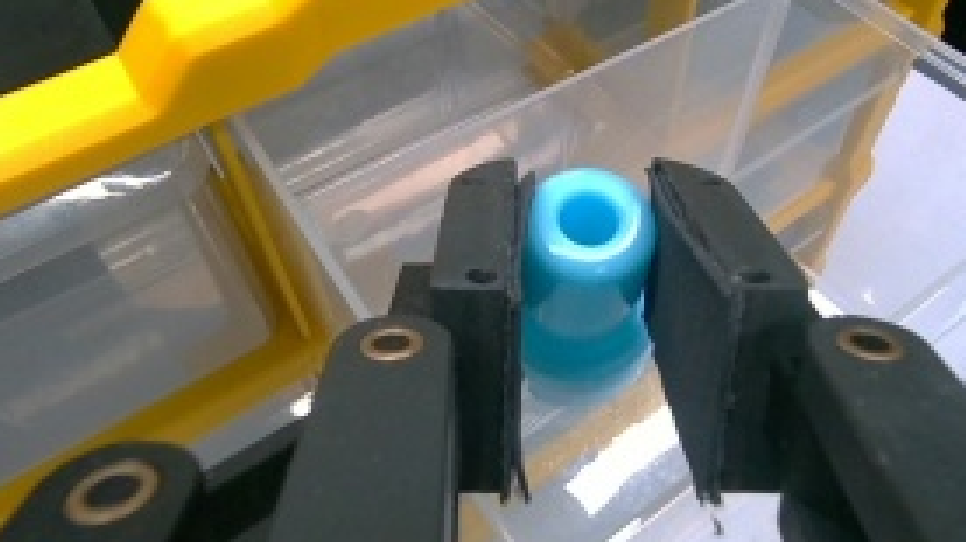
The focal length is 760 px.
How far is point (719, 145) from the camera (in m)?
0.191
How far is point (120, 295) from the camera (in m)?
0.153
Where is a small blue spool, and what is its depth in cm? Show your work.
Pixel: (589, 243)
Edges: (585, 398), (592, 170)
Span in pixels = √((592 − 585)² + (398 − 170)²) = 228 px
Physical span ≈ 3.0 cm
Distance from the camera = focal length × physical span ÷ span in pixels = 760 × 3.0 ÷ 228 = 10.0 cm
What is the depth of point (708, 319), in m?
0.079
